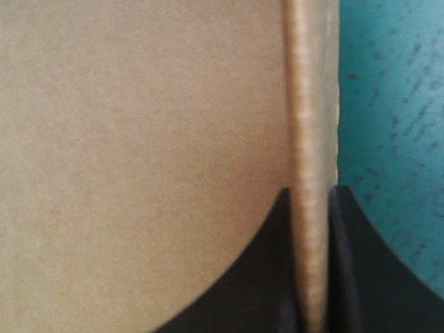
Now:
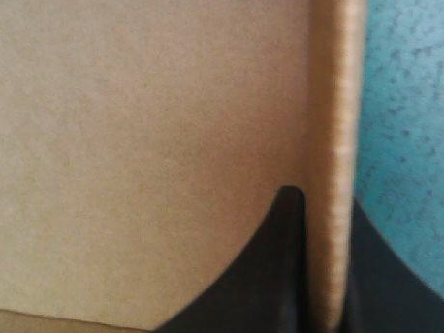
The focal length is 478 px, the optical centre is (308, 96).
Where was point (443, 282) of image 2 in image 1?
out of view
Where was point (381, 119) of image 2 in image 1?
[432, 199]
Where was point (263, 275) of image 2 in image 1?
on the gripper
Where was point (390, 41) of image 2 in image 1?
out of view
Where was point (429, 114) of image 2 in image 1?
out of view
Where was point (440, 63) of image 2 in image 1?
out of view
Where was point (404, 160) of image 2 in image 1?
out of view
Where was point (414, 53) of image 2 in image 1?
out of view
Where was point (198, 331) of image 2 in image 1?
on the gripper
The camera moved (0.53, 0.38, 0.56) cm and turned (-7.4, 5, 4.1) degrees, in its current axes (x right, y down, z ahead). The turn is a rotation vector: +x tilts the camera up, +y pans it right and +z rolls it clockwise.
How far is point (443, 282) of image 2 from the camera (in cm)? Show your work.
In image 1: out of view, so can't triangulate
Estimated depth ≈ 21.6 cm
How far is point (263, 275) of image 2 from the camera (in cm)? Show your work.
In image 1: it moves with the camera, so can't triangulate
Estimated depth ≈ 7.9 cm
